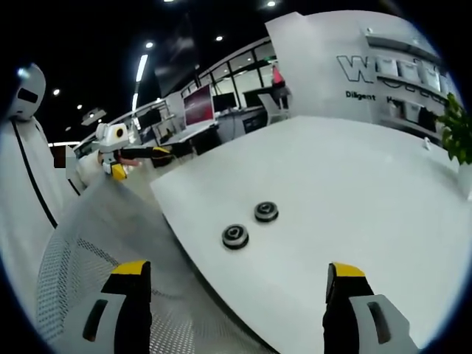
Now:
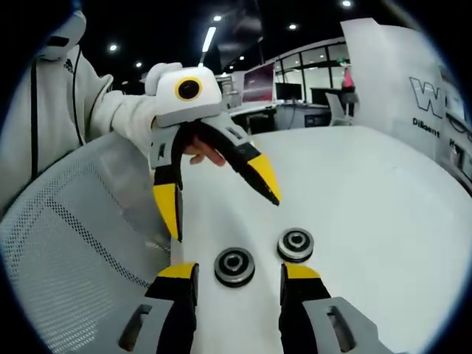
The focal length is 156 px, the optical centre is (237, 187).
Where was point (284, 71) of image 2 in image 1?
[215, 83]
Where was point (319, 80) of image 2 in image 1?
[250, 82]
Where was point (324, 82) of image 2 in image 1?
[254, 83]
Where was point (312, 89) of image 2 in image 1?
[244, 93]
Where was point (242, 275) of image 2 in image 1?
[242, 237]
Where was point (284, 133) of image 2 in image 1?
[230, 144]
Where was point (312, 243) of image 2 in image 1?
[275, 206]
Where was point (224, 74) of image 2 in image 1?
[158, 99]
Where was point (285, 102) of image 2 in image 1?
[221, 113]
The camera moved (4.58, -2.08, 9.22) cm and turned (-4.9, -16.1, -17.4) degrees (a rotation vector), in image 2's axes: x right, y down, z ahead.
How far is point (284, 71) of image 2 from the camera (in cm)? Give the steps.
In image 1: (215, 83)
Lens distortion: too large to triangulate
Depth ≈ 339.1 cm
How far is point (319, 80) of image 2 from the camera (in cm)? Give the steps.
In image 1: (250, 82)
Lens distortion: too large to triangulate
Depth ≈ 252.5 cm
